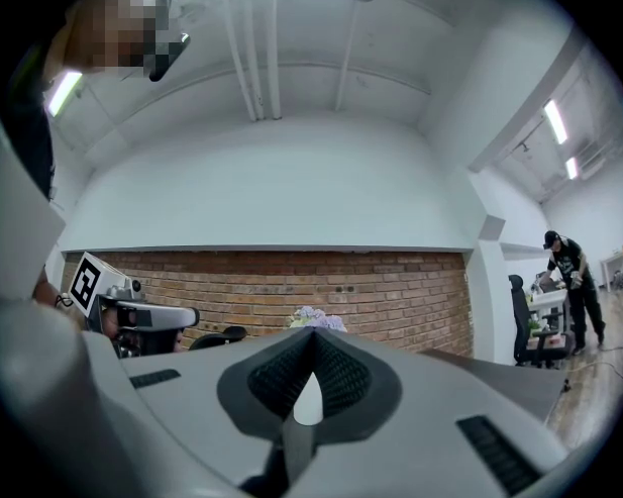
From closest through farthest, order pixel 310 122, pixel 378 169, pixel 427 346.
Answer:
1. pixel 427 346
2. pixel 378 169
3. pixel 310 122

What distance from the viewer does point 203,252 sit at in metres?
0.906

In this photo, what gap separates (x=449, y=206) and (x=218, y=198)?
1.778 m

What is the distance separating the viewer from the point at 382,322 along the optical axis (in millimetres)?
806

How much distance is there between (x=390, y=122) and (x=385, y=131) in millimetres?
326

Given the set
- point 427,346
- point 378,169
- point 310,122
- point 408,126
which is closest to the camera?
point 427,346

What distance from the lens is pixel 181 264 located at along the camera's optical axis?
869 millimetres

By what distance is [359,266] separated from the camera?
3.031ft

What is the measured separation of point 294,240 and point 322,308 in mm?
412

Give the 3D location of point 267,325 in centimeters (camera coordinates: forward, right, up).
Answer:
(77.7, -24.9, -42.7)

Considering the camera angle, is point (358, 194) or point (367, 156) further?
point (367, 156)

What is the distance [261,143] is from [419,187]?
134.6cm

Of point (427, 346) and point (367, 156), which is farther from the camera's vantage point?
point (367, 156)

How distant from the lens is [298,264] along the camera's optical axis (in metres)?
0.911

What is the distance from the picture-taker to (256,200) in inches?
35.52

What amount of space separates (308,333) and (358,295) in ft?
2.769

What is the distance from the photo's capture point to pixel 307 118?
128.0cm

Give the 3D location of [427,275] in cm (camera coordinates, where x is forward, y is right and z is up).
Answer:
(92.1, 82.6, -18.3)

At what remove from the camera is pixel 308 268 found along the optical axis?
90.6 cm

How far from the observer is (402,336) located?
0.774 metres

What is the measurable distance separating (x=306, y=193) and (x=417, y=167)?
1.084 m

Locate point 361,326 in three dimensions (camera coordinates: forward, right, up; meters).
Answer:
(0.796, 0.291, -0.449)

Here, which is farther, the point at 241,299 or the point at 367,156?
the point at 367,156
